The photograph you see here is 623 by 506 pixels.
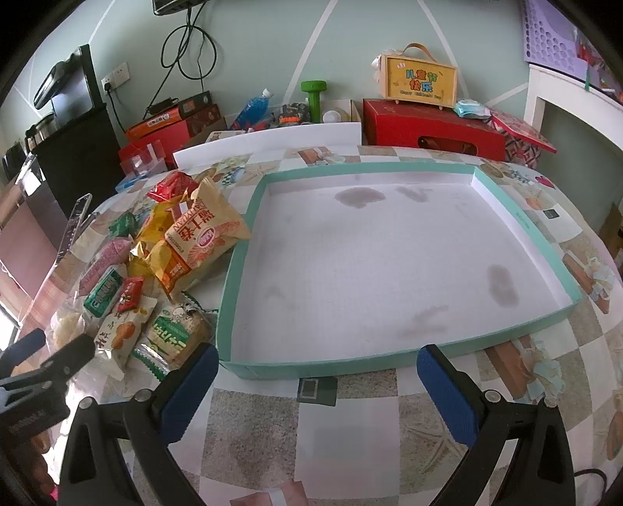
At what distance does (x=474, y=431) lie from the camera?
0.168 ft

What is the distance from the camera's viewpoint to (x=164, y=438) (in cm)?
5.1

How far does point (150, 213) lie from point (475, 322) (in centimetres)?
33.5

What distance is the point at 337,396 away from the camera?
0.447 ft

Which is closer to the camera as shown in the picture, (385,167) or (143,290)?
(143,290)

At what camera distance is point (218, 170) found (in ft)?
1.178

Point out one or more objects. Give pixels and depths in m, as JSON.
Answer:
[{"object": "white board", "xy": [269, 139], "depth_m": 0.402}, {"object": "shallow teal-rimmed white tray", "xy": [389, 359], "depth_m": 0.127}, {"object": "green dumbbell", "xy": [313, 97], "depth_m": 0.537}, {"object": "blue bottle", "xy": [253, 107], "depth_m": 0.537}]

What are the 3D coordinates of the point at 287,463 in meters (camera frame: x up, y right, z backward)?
(-0.112, -0.017, -0.110)

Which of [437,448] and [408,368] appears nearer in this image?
[437,448]

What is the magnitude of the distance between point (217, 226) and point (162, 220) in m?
0.108

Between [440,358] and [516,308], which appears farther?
[516,308]

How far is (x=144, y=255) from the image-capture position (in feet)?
0.653

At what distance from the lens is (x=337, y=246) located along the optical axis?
216mm

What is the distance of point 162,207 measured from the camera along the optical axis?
234mm

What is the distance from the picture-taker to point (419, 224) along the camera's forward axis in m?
0.226

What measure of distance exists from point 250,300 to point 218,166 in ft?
0.994

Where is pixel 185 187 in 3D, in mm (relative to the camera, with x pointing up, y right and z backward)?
(120, -177, -277)

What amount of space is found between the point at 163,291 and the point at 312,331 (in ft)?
0.523
